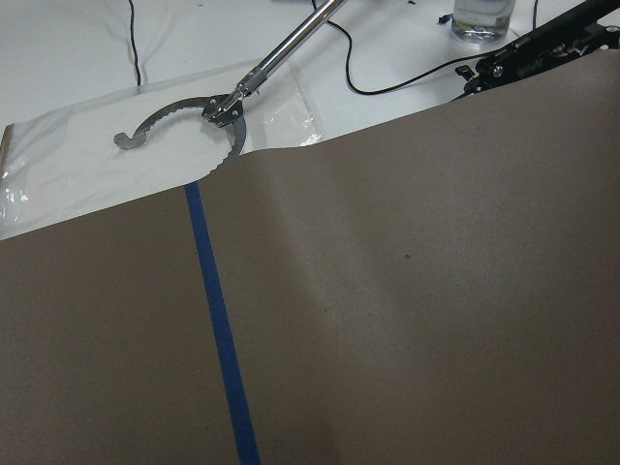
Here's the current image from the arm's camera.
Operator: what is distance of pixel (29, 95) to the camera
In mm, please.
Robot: Roughly 604 millimetres.
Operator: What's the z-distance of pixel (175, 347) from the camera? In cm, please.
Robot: Roughly 26.6 centimetres.
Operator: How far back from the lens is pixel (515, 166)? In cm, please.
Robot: Roughly 31.2 centimetres.
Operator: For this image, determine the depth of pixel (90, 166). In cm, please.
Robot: Roughly 51.4 centimetres.
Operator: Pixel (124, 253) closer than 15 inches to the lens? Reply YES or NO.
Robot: YES.
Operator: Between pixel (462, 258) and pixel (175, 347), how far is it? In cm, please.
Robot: Roughly 18.1 centimetres.
